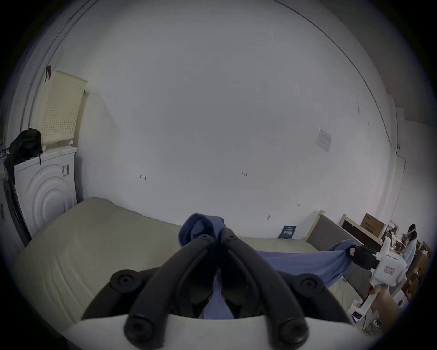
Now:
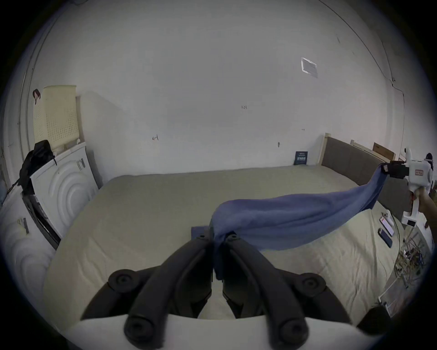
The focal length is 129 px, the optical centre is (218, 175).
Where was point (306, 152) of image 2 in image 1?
[294, 227]
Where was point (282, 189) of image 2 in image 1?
hidden
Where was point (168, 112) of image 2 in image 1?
[164, 157]
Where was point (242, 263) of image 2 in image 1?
on the gripper
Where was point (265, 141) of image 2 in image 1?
[256, 212]
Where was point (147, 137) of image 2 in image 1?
[136, 173]
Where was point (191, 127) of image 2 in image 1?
[183, 180]
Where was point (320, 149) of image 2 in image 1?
[310, 225]
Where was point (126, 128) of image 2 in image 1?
[118, 154]
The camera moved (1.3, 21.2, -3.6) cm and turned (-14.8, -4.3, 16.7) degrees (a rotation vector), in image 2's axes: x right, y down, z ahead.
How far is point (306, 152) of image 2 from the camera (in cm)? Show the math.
In image 1: (294, 227)
Lens distortion: too large to triangulate
Estimated depth ≈ 109.0 cm
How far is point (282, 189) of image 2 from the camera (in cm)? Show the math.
In image 1: hidden, so can't triangulate
Estimated depth ≈ 69.6 cm
